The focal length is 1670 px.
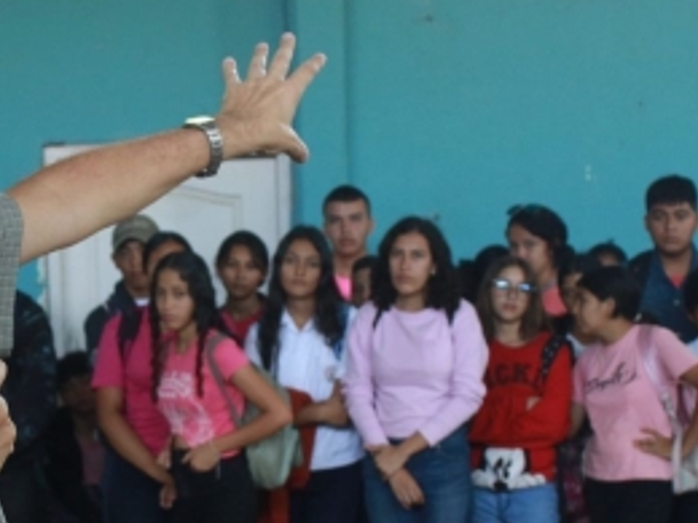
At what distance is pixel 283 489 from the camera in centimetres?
661

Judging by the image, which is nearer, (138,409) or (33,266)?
(138,409)

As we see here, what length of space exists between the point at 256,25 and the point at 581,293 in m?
3.21

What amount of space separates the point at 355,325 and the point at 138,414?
94cm

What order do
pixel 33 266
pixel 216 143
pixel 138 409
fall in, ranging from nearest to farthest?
pixel 216 143 < pixel 138 409 < pixel 33 266

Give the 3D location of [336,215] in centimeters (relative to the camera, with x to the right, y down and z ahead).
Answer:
(-6, -21, 781)

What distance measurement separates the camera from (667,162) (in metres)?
9.49

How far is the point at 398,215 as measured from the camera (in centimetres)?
926

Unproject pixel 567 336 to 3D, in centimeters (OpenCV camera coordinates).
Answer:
(93, 32, 724)

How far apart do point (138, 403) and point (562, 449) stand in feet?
6.08

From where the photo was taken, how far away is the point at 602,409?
6.76 meters

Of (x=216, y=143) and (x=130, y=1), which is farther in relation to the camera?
(x=130, y=1)

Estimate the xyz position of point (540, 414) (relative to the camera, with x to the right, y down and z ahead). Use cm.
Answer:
(76, 61, 674)

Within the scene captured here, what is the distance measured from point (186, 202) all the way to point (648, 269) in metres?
2.73

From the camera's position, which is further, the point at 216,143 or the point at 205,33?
the point at 205,33

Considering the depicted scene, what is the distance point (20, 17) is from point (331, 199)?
94.0 inches

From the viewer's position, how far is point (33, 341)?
700cm

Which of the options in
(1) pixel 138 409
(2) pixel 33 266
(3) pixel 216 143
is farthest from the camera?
(2) pixel 33 266

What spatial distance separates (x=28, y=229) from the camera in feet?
8.79

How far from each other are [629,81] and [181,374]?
13.6 ft

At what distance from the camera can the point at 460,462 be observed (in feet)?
21.5

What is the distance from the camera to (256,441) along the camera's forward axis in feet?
20.4

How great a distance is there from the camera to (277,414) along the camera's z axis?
623 cm
